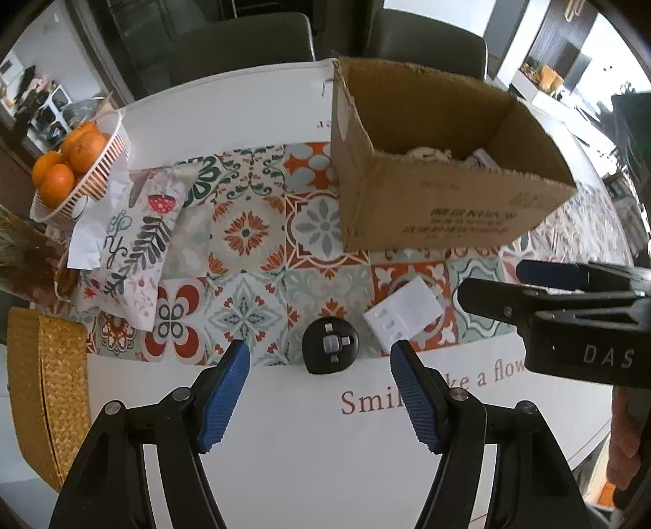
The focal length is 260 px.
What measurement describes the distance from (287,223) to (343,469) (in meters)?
0.279

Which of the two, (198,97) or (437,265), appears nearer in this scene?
(437,265)

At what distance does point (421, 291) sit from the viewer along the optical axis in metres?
0.251

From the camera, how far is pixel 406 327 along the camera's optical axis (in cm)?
23.9

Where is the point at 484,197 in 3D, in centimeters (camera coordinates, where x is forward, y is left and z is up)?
(17.6, -13.0, 5.6)

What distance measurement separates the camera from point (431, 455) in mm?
205

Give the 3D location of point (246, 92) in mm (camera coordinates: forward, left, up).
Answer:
(394, 147, 333)

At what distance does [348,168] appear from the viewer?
0.664ft

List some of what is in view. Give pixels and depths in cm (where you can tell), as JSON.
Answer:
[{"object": "printed cloth", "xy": [135, 245], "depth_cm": 22.2}, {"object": "white plug adapter", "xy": [402, 314], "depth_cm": 24.3}, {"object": "white table", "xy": [323, 454], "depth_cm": 20.8}, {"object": "black round gadget", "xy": [330, 345], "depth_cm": 22.2}, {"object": "woven straw box", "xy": [47, 396]}]

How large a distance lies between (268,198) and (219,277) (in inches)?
4.43

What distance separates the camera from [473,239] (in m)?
0.262

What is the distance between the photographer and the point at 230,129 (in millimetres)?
353

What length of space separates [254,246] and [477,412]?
0.261m

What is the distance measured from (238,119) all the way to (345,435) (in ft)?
1.537

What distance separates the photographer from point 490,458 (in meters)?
0.197

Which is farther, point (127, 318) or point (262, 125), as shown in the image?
point (262, 125)

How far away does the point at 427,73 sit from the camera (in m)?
0.196

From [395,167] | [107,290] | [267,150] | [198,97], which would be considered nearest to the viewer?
[395,167]
